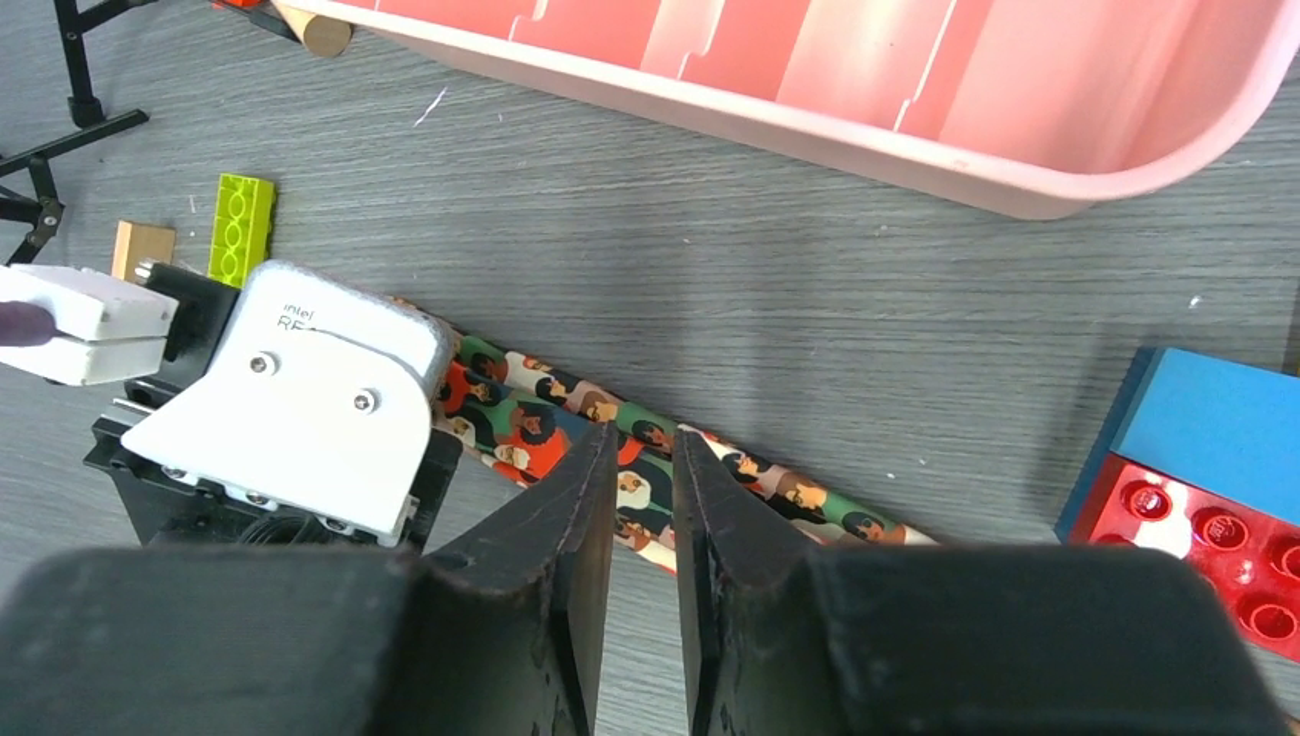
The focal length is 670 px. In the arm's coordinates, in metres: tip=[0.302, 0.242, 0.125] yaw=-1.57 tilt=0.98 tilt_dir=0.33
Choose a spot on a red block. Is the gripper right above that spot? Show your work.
Red block: pixel (1144, 512)
Going straight down, the gripper lands at: (775, 421)
Offset right in the image ≈ 0.108 m
Offset up in the image ≈ -0.019 m
Image right, in the arm's axes = (cos(yaw), sin(yaw)) = (cos(-1.57), sin(-1.57)) = (0.001, -1.000)
Image up, in the arm's axes = (-sin(yaw), cos(yaw)) = (1.000, 0.001)
Move = offset right × image right + offset up × image up = 0.108 × (0.001, -1.000) + (-0.019) × (1.000, 0.001) = (-0.019, -0.108) m
Target = tip + move = (0.302, 0.242) + (-0.019, -0.108) = (0.283, 0.134) m
Distance to move = √((-0.019)² + (-0.108)²) = 0.110 m
Lined up (within 0.02 m)? 0.110 ≥ 0.02, so no
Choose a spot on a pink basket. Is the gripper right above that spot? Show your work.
Pink basket: pixel (1030, 108)
Going straight down, the gripper lands at: (775, 421)
Offset right in the image ≈ 0.086 m
Offset up in the image ≈ 0.103 m
Image right, in the arm's axes = (cos(yaw), sin(yaw)) = (cos(-1.57), sin(-1.57)) = (0.001, -1.000)
Image up, in the arm's axes = (-sin(yaw), cos(yaw)) = (1.000, 0.001)
Move = offset right × image right + offset up × image up = 0.086 × (0.001, -1.000) + 0.103 × (1.000, 0.001) = (0.103, -0.086) m
Target = tip + move = (0.302, 0.242) + (0.103, -0.086) = (0.405, 0.156) m
Distance to move = √(0.103² + (-0.086)²) = 0.134 m
Lined up (within 0.02 m)? 0.134 ≥ 0.02, so no
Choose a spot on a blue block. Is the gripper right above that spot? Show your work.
Blue block: pixel (1207, 430)
Going straight down, the gripper lands at: (775, 421)
Offset right in the image ≈ 0.121 m
Offset up in the image ≈ 0.003 m
Image right, in the arm's axes = (cos(yaw), sin(yaw)) = (cos(-1.57), sin(-1.57)) = (0.001, -1.000)
Image up, in the arm's axes = (-sin(yaw), cos(yaw)) = (1.000, 0.001)
Move = offset right × image right + offset up × image up = 0.121 × (0.001, -1.000) + 0.003 × (1.000, 0.001) = (0.003, -0.121) m
Target = tip + move = (0.302, 0.242) + (0.003, -0.121) = (0.305, 0.121) m
Distance to move = √(0.003² + (-0.121)²) = 0.121 m
Lined up (within 0.02 m)? 0.121 ≥ 0.02, so no
